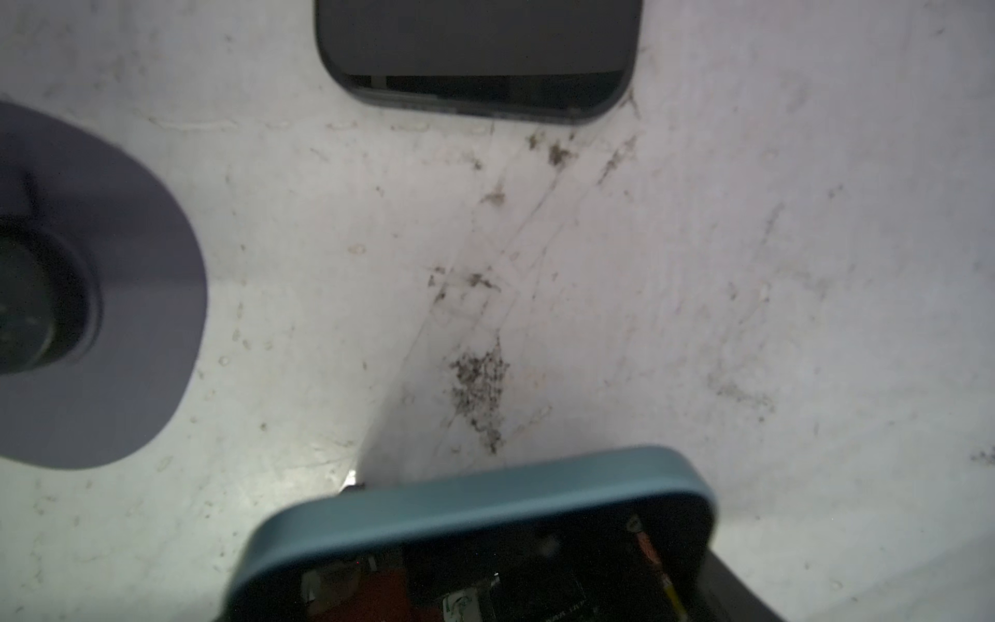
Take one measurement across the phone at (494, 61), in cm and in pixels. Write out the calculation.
Physical span ~ 7.0 cm
Edge pixels: (322, 61), (634, 61)
Span in the image = 634 - 322 = 312 px
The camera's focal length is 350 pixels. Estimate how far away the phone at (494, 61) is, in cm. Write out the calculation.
Distance = focal length * physical span / span in the image = 350 * 7.0 / 312 = 7.9 cm
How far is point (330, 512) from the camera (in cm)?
8.0
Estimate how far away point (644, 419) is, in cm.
9.9
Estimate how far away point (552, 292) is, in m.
0.093
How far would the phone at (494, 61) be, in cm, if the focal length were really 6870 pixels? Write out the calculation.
Distance = focal length * physical span / span in the image = 6870 * 7.0 / 312 = 154.1 cm
